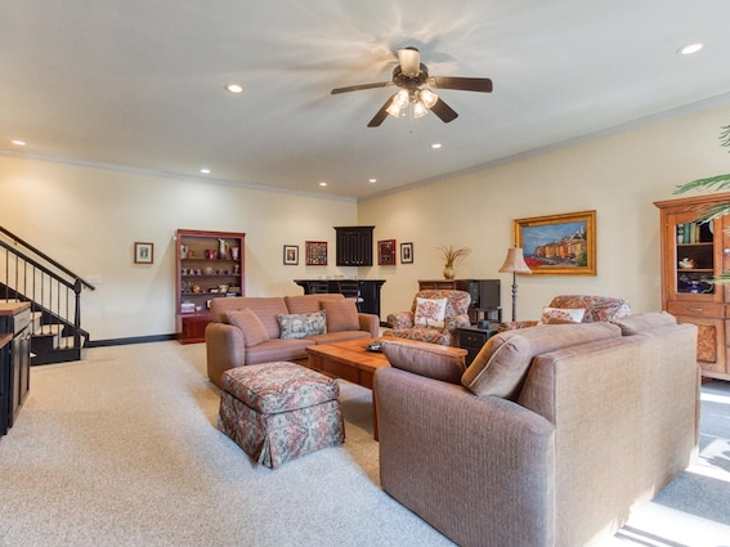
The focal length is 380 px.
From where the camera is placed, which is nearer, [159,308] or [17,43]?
[17,43]

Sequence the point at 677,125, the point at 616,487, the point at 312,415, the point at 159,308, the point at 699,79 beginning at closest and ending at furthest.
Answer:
the point at 616,487 → the point at 312,415 → the point at 699,79 → the point at 677,125 → the point at 159,308

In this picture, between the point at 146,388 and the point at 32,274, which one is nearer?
the point at 146,388

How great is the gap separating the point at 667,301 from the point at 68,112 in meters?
6.75

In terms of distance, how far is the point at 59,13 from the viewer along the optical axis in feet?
8.45

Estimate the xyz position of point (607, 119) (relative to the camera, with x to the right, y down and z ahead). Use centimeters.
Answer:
(280, -179, 450)

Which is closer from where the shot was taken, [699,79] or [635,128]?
[699,79]

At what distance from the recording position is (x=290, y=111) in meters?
4.20

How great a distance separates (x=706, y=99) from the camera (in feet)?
13.1

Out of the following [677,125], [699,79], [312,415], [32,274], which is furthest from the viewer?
[32,274]

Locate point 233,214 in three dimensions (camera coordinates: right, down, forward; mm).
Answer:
(-2530, -1137, 7292)

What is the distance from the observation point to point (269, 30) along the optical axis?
9.16 feet

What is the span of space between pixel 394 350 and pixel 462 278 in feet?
16.0

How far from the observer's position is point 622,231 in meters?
4.72

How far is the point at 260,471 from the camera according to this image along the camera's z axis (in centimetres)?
226

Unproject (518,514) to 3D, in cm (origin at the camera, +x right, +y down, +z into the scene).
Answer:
(55, 87, 140)

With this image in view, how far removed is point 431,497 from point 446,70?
3.32m

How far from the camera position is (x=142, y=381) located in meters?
4.09

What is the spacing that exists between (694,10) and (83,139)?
20.8 feet

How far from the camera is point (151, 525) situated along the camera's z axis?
5.83 feet

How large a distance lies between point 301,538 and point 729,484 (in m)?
2.34

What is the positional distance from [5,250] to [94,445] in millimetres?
4158

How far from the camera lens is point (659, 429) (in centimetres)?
196
